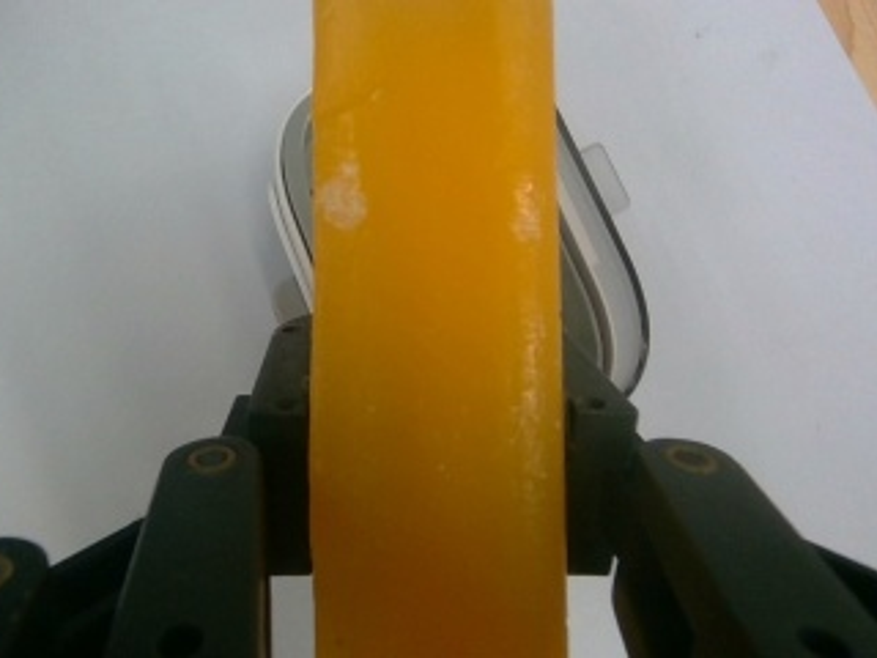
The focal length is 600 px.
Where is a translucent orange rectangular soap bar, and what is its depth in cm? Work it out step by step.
Position in the image: (439, 514)
Edge pixels: (316, 329), (560, 329)
Size in pixels = 560 - 316 = 244 px
Real size ≈ 2.9 cm
Depth = focal length * real size / size in pixels = 600 * 2.9 / 244 = 7.1 cm
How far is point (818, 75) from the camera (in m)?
0.241
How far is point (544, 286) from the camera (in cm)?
7.0
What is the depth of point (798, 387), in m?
0.220
